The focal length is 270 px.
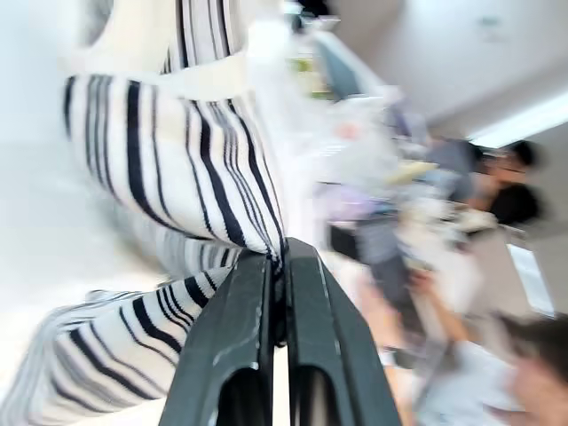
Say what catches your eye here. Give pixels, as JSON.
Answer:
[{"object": "T-shirt", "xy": [178, 151]}]

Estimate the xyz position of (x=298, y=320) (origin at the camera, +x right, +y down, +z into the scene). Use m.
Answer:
(0.003, 0.020, 0.060)

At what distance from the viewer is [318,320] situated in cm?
6.0

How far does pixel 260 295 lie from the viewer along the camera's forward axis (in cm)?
6.6

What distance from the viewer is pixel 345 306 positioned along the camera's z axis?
6.4 cm

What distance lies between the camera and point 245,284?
6.9 centimetres

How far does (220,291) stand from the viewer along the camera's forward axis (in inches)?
2.68

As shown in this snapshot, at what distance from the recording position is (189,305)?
0.096 meters

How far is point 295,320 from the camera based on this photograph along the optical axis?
6.0 cm

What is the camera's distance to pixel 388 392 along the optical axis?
0.053 m
